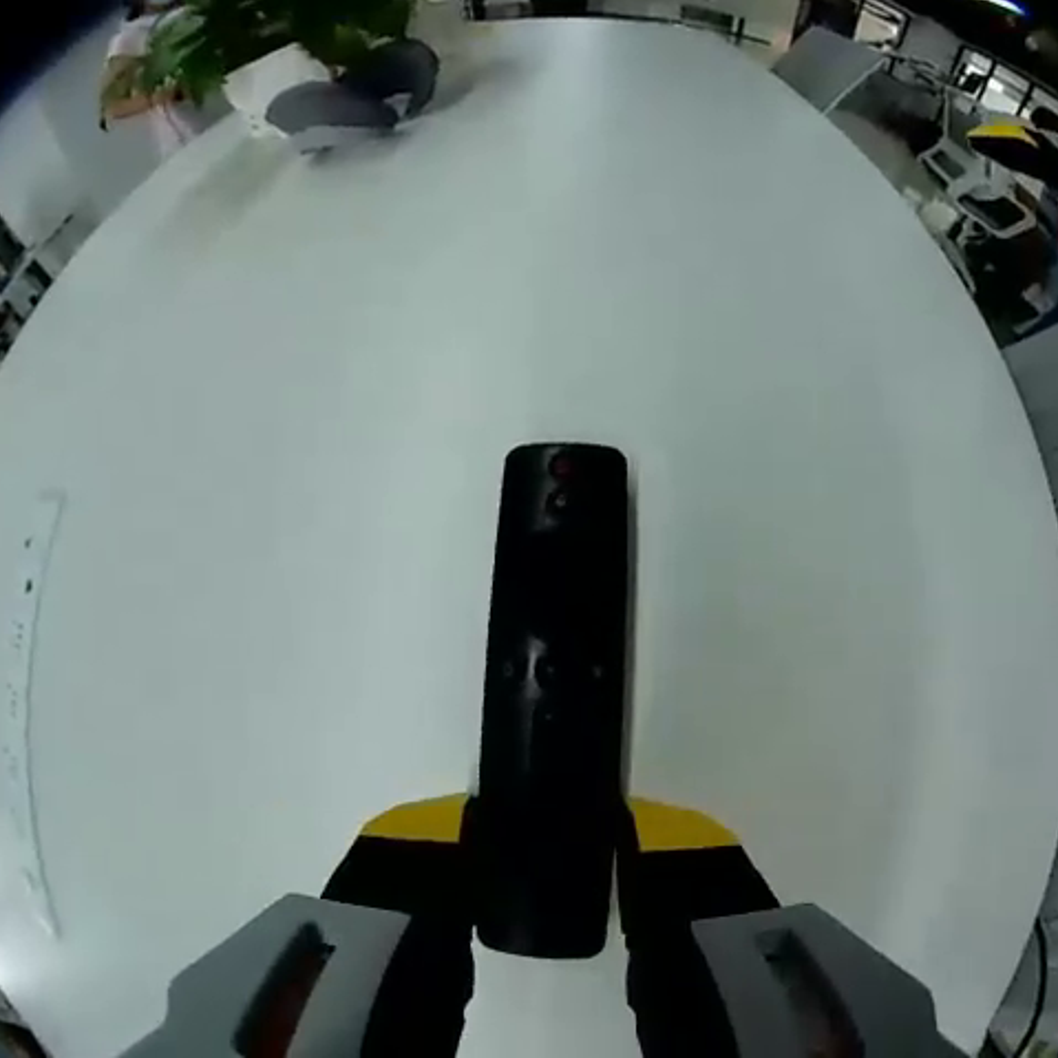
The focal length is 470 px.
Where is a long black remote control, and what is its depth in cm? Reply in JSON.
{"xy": [546, 805], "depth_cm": 10.7}
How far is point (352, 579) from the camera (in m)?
0.144
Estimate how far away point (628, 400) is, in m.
0.160
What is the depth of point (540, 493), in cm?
13.0
